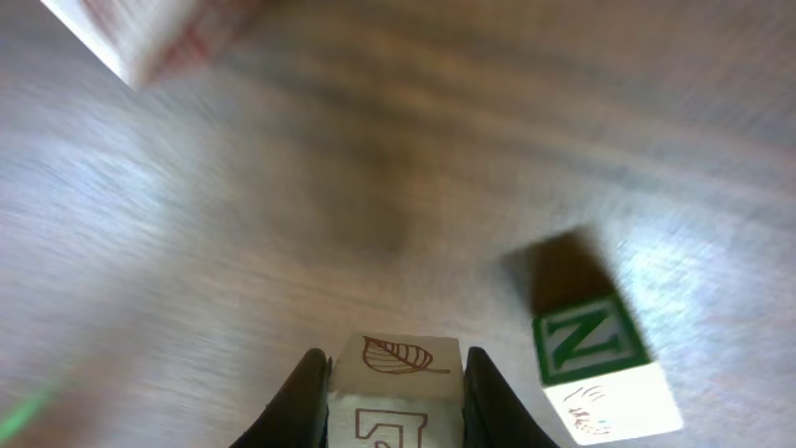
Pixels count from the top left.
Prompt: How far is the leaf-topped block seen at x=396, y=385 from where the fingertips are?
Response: Around 16 millimeters, I'd say.

